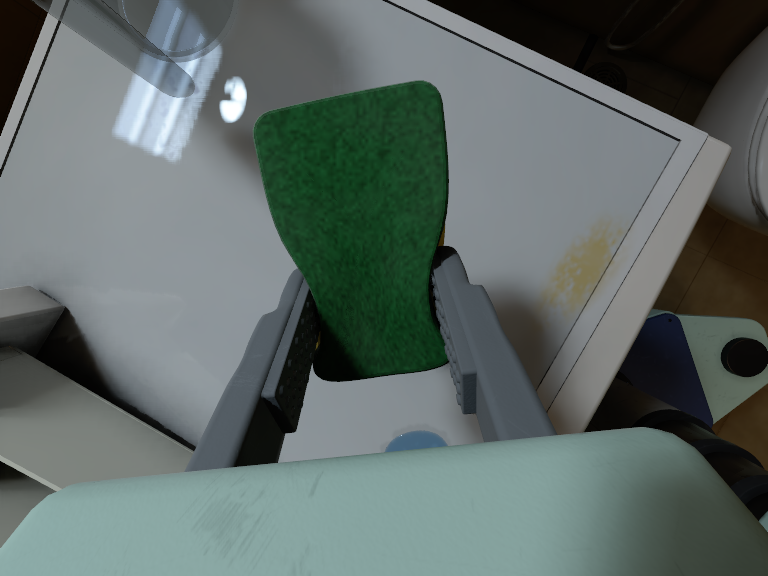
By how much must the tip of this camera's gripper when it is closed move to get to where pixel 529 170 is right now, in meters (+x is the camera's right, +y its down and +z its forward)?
(0.112, -0.075, 0.101)

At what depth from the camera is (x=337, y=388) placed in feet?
0.839

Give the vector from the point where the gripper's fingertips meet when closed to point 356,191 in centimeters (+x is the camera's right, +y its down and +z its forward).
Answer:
(-0.6, -2.0, -2.9)

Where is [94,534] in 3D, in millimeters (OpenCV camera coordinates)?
(-35, 29, 38)

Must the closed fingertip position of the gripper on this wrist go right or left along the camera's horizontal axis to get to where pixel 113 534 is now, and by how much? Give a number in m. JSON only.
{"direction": "left", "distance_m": 0.028}

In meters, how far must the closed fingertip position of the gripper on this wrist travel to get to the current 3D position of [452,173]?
0.141

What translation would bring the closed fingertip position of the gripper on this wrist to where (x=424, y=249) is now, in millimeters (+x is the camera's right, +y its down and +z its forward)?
(17, 0, -31)

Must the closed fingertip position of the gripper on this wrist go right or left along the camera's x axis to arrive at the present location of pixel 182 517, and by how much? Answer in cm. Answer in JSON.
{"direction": "left", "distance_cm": 2.0}

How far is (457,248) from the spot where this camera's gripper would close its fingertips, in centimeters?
12.5

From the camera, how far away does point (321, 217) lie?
0.106 meters

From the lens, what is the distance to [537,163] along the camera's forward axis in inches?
9.25

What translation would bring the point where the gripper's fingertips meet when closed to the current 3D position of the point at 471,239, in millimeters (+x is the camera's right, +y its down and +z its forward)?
(71, -25, 107)

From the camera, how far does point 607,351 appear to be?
23.8cm

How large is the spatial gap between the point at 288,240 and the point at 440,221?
0.168ft

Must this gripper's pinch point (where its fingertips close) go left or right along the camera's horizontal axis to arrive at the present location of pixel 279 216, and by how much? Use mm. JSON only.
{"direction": "left", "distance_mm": 32}

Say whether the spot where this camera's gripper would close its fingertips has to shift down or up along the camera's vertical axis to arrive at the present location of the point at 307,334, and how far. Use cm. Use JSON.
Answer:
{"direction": "down", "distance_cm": 2.7}

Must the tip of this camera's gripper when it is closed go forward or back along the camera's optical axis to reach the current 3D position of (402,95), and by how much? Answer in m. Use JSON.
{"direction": "back", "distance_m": 0.032}

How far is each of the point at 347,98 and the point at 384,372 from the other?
0.307ft

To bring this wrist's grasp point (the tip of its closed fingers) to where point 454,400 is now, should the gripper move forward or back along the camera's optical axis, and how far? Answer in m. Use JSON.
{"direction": "forward", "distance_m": 0.115}

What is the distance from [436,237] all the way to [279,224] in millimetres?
53
